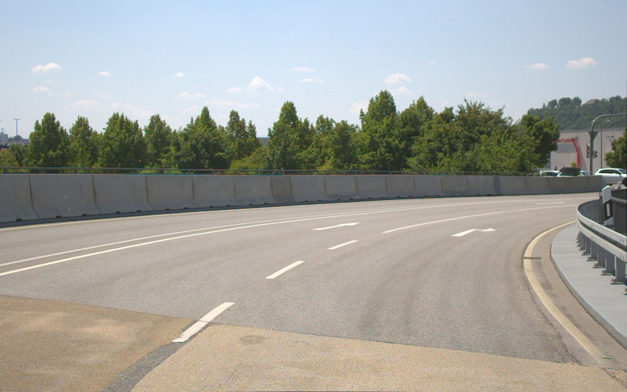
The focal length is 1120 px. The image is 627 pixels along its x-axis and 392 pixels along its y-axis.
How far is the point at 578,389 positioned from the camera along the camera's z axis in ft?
27.6

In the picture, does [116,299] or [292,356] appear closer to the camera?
[292,356]

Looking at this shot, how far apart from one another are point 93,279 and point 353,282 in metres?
3.63

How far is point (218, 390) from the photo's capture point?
26.1ft

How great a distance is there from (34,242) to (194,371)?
44.3 ft

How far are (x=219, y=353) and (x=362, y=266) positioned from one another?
29.8 feet

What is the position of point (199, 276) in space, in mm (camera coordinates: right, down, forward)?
(-1630, 1212, 16210)

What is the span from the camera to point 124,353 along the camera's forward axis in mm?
9514

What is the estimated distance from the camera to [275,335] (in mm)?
10777

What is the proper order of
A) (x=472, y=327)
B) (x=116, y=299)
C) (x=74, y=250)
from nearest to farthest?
1. (x=472, y=327)
2. (x=116, y=299)
3. (x=74, y=250)

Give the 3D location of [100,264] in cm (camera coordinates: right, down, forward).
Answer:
(-329, 112, 1749)

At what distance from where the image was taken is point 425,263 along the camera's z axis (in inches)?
757

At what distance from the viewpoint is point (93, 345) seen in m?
9.87

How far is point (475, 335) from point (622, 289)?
4298 mm

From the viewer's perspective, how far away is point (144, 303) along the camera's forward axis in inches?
501

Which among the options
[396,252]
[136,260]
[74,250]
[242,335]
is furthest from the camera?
[396,252]

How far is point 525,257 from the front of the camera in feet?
69.8

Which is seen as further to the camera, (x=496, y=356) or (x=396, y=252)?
(x=396, y=252)

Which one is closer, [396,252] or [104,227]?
[396,252]

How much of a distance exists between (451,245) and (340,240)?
2485 mm

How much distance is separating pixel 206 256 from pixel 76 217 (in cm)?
1056

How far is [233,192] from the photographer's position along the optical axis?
1573 inches

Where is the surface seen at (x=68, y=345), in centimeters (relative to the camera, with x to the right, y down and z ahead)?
(-213, 134, 979)
